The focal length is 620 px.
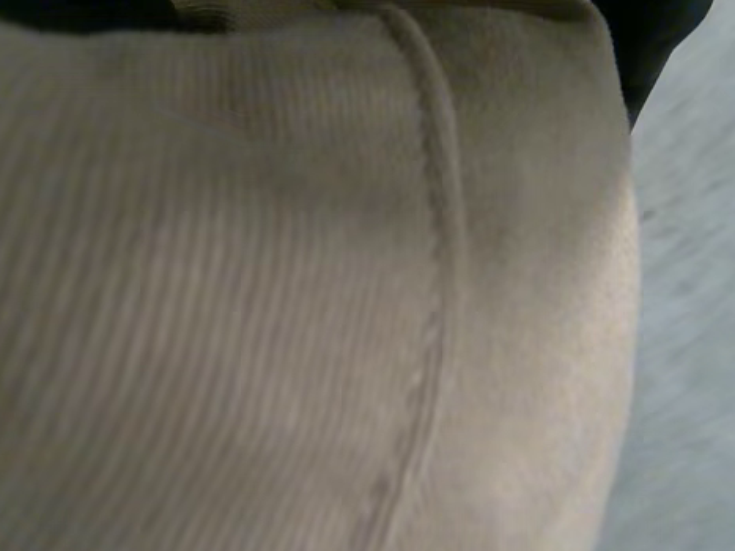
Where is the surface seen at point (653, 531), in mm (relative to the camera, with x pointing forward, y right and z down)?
(477, 217, 194)

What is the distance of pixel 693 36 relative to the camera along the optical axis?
51.2 cm

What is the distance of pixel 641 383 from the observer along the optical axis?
485 millimetres

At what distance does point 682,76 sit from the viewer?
20.00 inches

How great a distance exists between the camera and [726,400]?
0.490 m

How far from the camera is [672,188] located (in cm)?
50.0

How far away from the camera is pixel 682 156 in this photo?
1.648 ft

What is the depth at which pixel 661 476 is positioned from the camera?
0.480m

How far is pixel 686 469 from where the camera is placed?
483 mm

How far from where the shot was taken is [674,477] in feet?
1.579
